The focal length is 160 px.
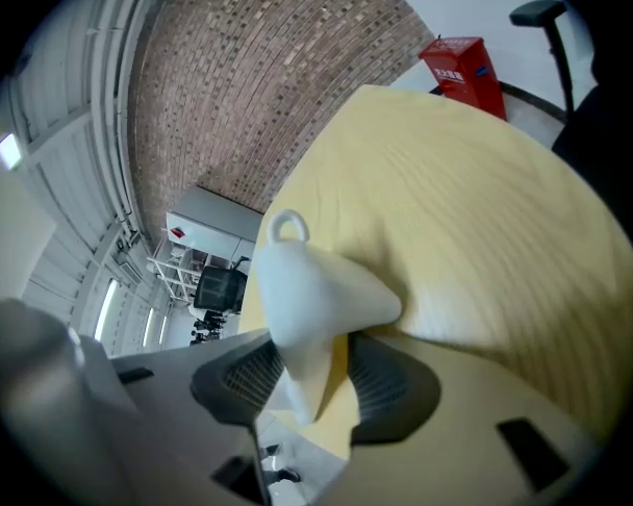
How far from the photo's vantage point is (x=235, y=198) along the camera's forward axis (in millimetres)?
1774

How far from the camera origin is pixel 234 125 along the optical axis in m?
1.077

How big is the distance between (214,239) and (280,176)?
100.3 cm

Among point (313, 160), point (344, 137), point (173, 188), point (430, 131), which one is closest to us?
point (430, 131)

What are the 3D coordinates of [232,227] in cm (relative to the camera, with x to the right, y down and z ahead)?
(-91.2, -27.6, 157.3)

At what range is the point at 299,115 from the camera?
3.510ft

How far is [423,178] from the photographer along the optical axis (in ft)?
0.341

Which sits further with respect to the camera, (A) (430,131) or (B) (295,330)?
(A) (430,131)

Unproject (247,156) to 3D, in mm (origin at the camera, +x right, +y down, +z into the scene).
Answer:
(-696, -971, 1354)

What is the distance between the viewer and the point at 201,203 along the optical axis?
144.6 centimetres

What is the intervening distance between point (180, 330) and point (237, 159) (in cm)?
625.6

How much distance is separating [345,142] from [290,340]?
292 millimetres

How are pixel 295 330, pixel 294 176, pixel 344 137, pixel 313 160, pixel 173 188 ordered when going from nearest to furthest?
pixel 295 330
pixel 344 137
pixel 313 160
pixel 294 176
pixel 173 188

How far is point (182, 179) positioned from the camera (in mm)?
1440

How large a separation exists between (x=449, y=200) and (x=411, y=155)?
0.062 metres

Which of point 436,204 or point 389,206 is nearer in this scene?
point 436,204

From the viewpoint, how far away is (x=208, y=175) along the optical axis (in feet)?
4.802

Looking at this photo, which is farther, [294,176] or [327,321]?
[294,176]

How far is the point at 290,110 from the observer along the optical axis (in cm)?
103.4

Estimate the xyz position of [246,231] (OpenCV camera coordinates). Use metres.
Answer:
(-0.792, -0.240, 1.669)

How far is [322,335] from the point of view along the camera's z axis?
7.7cm

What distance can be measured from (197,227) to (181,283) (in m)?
1.986

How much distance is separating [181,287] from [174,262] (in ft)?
7.546
